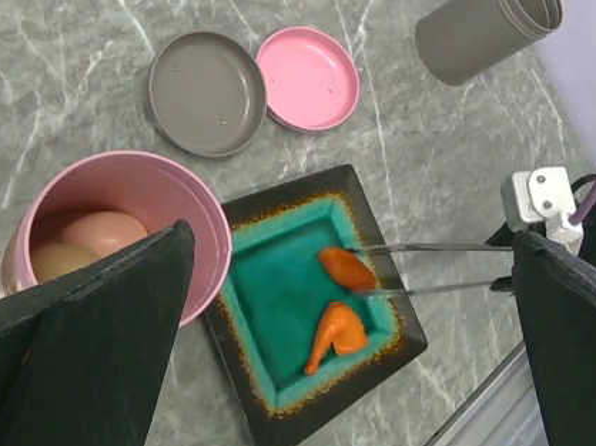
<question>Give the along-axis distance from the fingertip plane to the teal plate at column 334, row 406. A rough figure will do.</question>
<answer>approx. 7 centimeters</answer>
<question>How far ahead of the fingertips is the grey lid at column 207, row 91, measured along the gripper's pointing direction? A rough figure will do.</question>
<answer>approx. 30 centimeters</answer>
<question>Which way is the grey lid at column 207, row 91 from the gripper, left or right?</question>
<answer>left</answer>
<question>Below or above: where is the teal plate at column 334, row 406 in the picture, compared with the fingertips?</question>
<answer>below</answer>
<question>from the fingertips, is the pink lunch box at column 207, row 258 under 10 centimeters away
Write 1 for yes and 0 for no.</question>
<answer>0</answer>
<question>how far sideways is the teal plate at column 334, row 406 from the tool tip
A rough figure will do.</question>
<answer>left: 3 centimeters</answer>
